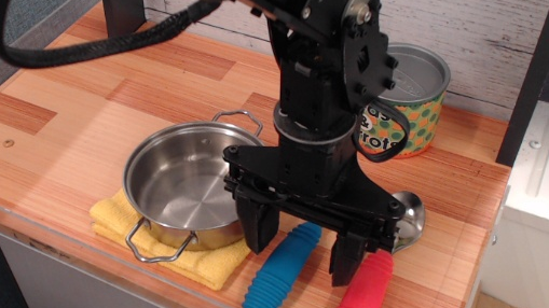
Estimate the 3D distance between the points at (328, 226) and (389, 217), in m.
0.041
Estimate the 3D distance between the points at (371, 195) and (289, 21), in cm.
13.5
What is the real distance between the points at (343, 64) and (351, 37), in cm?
1.3
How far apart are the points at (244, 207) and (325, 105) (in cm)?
9.7
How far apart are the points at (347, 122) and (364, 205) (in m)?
0.048
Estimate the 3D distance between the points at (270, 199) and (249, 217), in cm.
1.5
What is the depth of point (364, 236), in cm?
33.7
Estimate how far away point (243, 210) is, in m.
0.368
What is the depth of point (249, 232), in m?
0.379
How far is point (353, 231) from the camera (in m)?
0.339
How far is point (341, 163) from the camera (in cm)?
33.7
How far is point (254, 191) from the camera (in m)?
0.361
